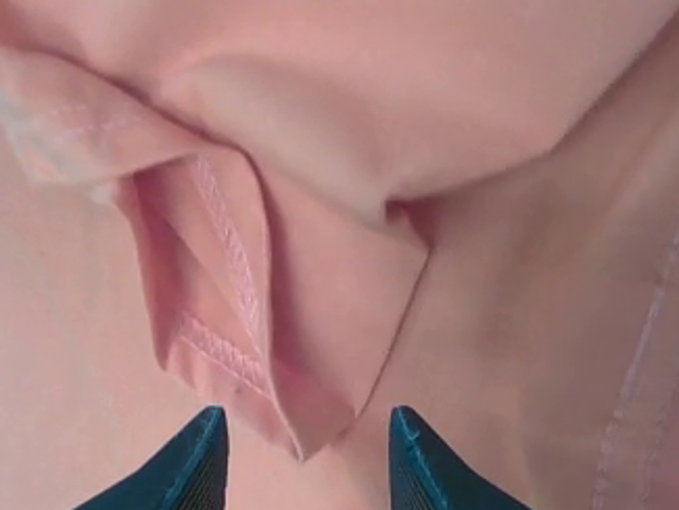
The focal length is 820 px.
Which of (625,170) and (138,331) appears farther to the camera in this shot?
(138,331)

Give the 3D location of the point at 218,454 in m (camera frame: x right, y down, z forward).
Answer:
(-0.019, 0.032, 0.127)

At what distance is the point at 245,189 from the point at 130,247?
0.208 ft

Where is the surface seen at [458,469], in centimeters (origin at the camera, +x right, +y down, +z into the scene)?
(1.6, 2.9, 10.9)

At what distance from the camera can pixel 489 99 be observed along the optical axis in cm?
16.0

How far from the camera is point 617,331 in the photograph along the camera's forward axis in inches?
6.26

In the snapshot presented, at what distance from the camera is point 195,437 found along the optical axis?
122 millimetres

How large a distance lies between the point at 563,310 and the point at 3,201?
0.197 metres

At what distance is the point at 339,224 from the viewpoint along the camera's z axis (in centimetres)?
18.6

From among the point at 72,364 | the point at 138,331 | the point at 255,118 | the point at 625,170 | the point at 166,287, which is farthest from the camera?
the point at 72,364

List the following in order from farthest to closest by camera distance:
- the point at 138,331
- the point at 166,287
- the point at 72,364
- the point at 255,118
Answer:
the point at 72,364 → the point at 138,331 → the point at 166,287 → the point at 255,118

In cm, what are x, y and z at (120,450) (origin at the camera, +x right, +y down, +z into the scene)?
(-7.5, 6.6, 27.3)

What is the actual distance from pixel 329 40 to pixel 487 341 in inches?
2.88

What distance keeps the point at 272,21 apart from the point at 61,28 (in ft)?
0.198

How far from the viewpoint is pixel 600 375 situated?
0.534 feet

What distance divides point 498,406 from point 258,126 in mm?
82

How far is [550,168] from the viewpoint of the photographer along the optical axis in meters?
0.161

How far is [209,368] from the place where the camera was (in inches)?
8.14

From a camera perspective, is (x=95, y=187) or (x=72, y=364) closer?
(x=95, y=187)

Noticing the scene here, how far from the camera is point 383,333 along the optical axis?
7.63 inches

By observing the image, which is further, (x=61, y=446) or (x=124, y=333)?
(x=61, y=446)

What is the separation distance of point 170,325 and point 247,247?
1.27 inches

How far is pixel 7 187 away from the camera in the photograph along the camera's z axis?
10.76 inches
